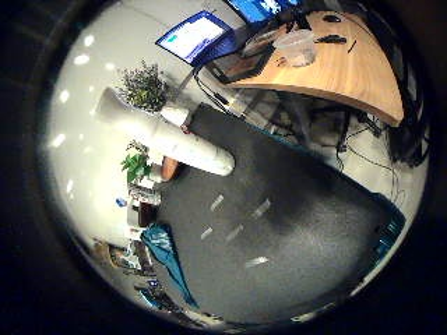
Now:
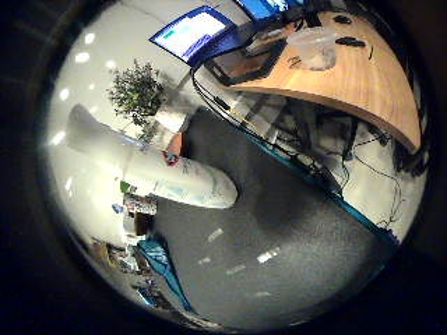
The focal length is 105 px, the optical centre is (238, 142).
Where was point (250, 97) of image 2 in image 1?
[247, 94]
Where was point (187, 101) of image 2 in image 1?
[189, 98]
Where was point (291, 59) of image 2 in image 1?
[278, 59]
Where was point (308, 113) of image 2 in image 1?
[297, 106]
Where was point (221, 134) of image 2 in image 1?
[221, 122]
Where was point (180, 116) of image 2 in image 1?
[184, 112]
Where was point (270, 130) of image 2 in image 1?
[267, 125]
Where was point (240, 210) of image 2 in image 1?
[238, 175]
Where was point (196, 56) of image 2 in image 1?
[198, 58]
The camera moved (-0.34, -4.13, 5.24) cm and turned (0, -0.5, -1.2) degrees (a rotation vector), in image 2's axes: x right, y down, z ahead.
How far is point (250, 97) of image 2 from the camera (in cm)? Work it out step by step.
Match in image 1: (247, 94)
Lens distortion: small
Corrected for the turn = (247, 94) rotated by (0, 0.5, 1.2) degrees = (249, 94)
Parallax in y = 94 − 97 = -3 px, too small to triangulate
Estimated depth ≈ 69.9 cm
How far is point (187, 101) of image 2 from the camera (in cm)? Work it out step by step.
Match in image 1: (189, 98)
Lens distortion: too large to triangulate
Estimated depth ≈ 53.3 cm
